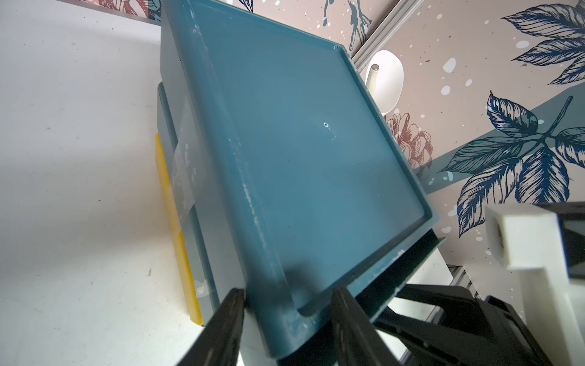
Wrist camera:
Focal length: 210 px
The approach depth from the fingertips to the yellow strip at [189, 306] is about 3.4 inches.
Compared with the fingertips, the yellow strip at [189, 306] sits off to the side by 4.5 inches to the left.
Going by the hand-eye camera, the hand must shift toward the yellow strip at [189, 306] down.
